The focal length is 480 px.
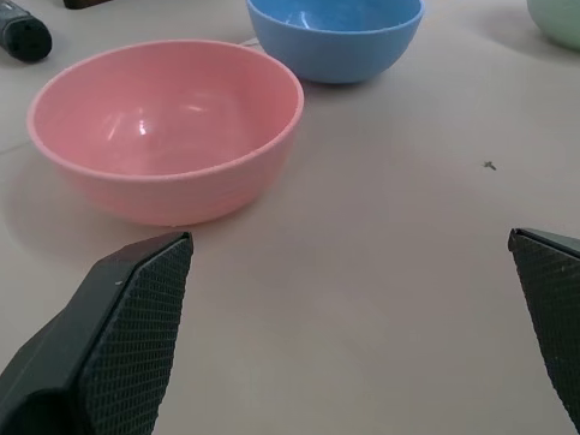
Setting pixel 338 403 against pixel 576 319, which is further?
pixel 338 403

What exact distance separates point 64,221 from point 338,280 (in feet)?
0.490

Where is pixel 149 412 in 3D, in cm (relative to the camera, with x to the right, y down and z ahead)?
(-2.3, 3.2, 7.9)

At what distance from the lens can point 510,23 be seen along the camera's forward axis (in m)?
0.459

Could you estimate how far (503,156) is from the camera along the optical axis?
11.68 inches

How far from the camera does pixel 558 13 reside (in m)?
0.382

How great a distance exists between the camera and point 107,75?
0.281m

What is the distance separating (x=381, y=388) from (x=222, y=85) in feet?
0.662

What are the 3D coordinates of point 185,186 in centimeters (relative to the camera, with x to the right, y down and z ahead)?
(-4.4, -1.3, 20.2)

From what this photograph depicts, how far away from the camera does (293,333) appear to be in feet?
0.683

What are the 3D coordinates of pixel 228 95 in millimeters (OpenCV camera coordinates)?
(-38, -77, 297)

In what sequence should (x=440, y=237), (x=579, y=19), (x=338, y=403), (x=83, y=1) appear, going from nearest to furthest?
(x=338, y=403)
(x=440, y=237)
(x=579, y=19)
(x=83, y=1)

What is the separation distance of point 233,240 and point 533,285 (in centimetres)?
17.1

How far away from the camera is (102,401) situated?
0.208 feet

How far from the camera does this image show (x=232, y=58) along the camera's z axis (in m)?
0.289

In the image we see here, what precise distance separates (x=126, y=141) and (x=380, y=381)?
198 mm

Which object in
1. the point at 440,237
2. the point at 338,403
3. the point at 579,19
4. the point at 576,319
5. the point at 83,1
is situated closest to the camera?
the point at 576,319

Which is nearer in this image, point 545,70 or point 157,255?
point 157,255

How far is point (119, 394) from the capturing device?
0.222 ft

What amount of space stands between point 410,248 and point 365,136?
0.099 meters

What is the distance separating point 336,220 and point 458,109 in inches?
5.92

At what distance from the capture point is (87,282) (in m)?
0.075

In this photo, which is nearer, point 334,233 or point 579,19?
point 334,233
